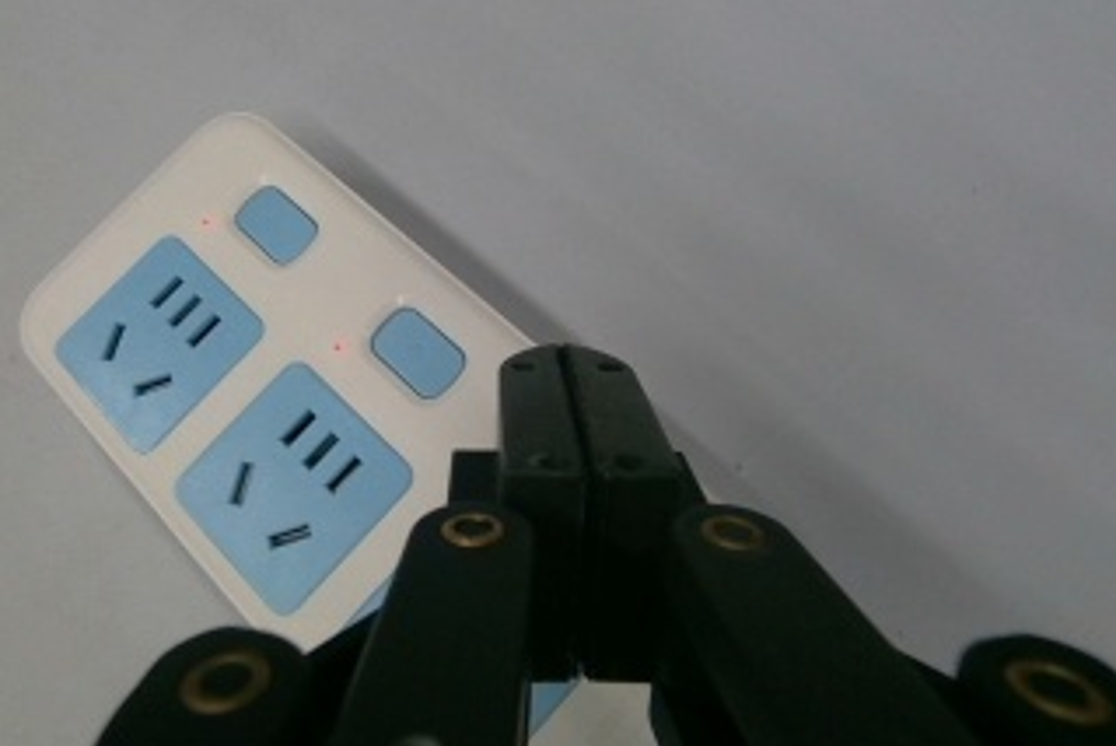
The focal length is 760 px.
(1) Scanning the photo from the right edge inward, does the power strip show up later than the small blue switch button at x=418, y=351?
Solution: yes
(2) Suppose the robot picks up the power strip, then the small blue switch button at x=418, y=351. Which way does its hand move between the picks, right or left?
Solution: right
